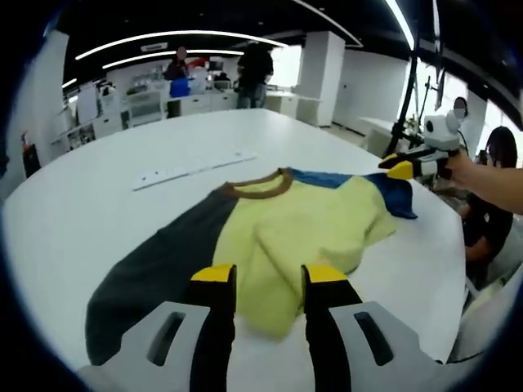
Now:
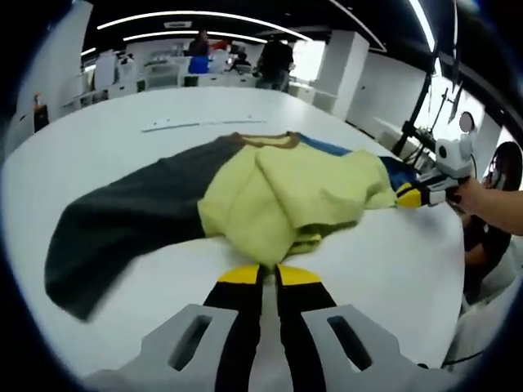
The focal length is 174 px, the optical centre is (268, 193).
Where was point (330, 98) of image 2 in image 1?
[313, 102]
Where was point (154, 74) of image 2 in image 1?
[136, 103]
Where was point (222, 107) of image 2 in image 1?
[208, 144]
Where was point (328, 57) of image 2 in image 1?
[306, 61]
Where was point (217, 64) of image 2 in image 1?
[198, 82]
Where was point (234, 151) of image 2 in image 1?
[230, 209]
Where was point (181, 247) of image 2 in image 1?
hidden
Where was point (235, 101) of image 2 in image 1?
[221, 133]
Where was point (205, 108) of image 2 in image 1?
[191, 148]
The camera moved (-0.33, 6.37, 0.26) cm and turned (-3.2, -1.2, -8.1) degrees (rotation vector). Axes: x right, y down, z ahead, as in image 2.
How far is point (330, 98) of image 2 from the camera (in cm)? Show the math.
Match in image 1: (313, 102)
Lens distortion: too large to triangulate
Estimated depth ≈ 336.6 cm
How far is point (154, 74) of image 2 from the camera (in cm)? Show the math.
Match in image 1: (136, 103)
Lens distortion: too large to triangulate
Estimated depth ≈ 128.6 cm
